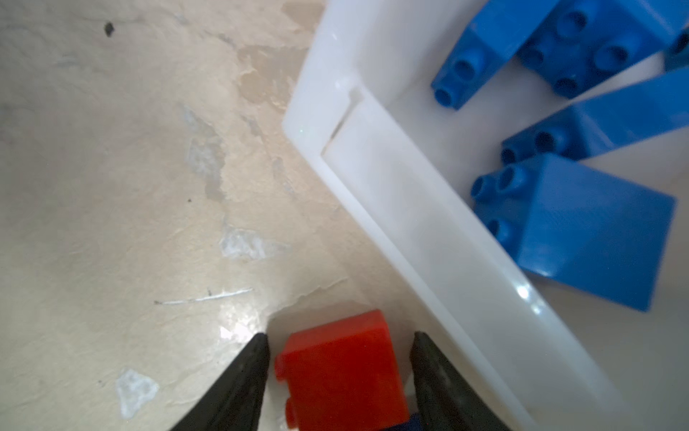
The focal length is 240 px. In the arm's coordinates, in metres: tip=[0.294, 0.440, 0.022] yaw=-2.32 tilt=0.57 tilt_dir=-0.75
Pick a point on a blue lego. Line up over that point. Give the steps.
Blue lego: at (577, 223)
Going straight down, the gripper lands at: (337, 350)
Gap right in the picture ≈ 0.070 m
Gap up in the picture ≈ 0.044 m
Picture right, in the arm's axes = (cos(yaw), sin(yaw)) = (cos(-2.32), sin(-2.32)) = (-0.681, -0.732)
Picture up, in the arm's axes = (-sin(yaw), cos(yaw)) = (0.732, -0.681)
Move = gap right × picture right + gap up × picture up = 0.070 × (-0.681, -0.732) + 0.044 × (0.732, -0.681) = (-0.015, -0.081) m
Goal = tip + move = (0.294, 0.440) + (-0.015, -0.081) = (0.279, 0.359) m
Distance to move = √((-0.015)² + (-0.081)²) = 0.082 m
Already lined up (within 0.02 m)? 0.082 ≥ 0.02, so no
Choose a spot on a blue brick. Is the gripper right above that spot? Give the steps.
Blue brick: at (498, 30)
Going straight down, the gripper lands at: (337, 350)
Gap right in the picture ≈ 0.049 m
Gap up in the picture ≈ 0.099 m
Picture right, in the arm's axes = (cos(yaw), sin(yaw)) = (cos(-2.32), sin(-2.32)) = (-0.681, -0.732)
Picture up, in the arm's axes = (-sin(yaw), cos(yaw)) = (0.732, -0.681)
Move = gap right × picture right + gap up × picture up = 0.049 × (-0.681, -0.732) + 0.099 × (0.732, -0.681) = (0.039, -0.103) m
Goal = tip + move = (0.294, 0.440) + (0.039, -0.103) = (0.333, 0.337) m
Distance to move = √(0.039² + (-0.103)²) = 0.110 m
Lined up (within 0.02 m)? 0.110 ≥ 0.02, so no
